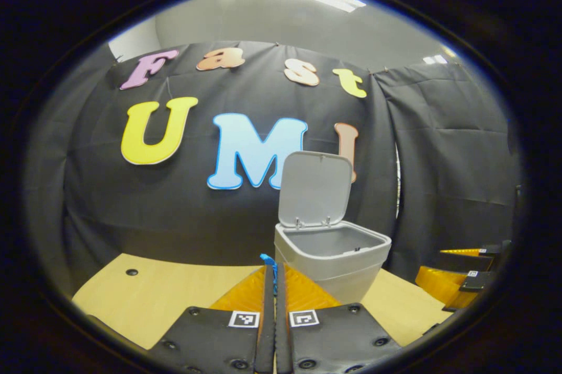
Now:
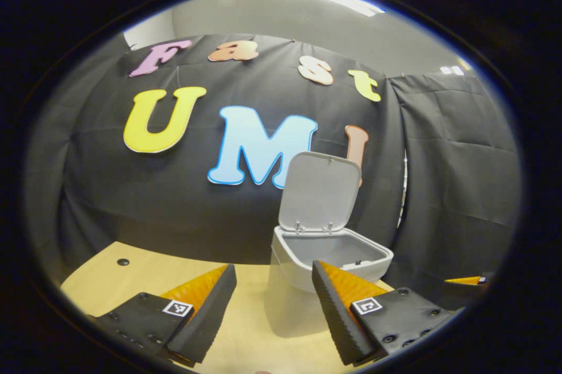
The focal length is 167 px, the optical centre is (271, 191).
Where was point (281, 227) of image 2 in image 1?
[282, 224]
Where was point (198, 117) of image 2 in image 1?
[192, 127]
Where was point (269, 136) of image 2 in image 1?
[262, 139]
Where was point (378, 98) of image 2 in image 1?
[364, 94]
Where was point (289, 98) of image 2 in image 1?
[278, 101]
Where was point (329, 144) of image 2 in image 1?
[320, 143]
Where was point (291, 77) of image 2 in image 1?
[278, 80]
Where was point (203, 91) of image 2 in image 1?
[195, 100]
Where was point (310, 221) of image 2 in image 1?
[309, 217]
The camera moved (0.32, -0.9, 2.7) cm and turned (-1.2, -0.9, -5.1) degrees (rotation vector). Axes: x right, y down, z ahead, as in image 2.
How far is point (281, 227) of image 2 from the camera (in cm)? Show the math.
In image 1: (282, 224)
Lens distortion: too large to triangulate
Estimated depth ≈ 40.4 cm
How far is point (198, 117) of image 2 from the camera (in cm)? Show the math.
In image 1: (192, 127)
Lens distortion: too large to triangulate
Estimated depth ≈ 53.2 cm
